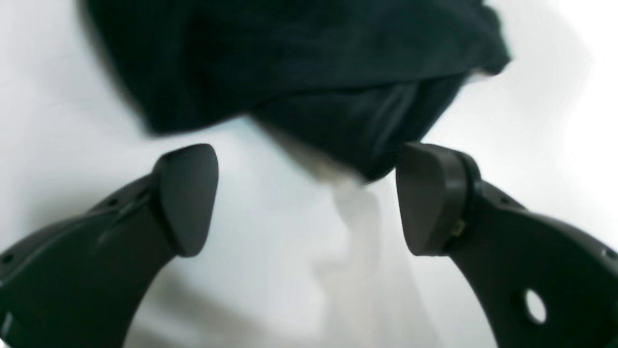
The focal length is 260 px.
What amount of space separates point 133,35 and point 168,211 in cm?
12.3

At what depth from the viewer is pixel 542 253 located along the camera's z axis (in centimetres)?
5.5

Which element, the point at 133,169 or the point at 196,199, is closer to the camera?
the point at 196,199

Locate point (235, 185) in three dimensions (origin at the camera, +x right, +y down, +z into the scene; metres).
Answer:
(-0.038, 0.004, 0.128)

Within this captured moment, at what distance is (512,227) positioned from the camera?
6.2 centimetres

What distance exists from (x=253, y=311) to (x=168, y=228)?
0.056m

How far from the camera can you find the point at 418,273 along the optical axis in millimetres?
128

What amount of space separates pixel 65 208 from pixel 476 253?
0.155 metres

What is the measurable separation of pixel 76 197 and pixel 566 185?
0.265 metres

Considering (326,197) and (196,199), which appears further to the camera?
(326,197)

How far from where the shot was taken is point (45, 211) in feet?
0.353

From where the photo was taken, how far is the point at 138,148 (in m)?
0.125

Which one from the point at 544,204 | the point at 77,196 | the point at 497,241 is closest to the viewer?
the point at 497,241

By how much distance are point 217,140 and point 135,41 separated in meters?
0.072

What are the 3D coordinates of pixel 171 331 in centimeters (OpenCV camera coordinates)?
(-5.6, 6.1, 10.2)

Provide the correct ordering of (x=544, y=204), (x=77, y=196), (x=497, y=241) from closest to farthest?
(x=497, y=241) < (x=77, y=196) < (x=544, y=204)

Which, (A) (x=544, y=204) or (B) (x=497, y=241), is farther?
(A) (x=544, y=204)

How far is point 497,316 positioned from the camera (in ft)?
0.214

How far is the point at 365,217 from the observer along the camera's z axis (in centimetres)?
13.3

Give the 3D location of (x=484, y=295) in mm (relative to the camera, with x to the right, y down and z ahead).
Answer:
(45, 32, 69)

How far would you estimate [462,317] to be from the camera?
0.125 meters

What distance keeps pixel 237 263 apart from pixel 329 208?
0.050 metres

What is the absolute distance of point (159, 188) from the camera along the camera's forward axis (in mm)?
71
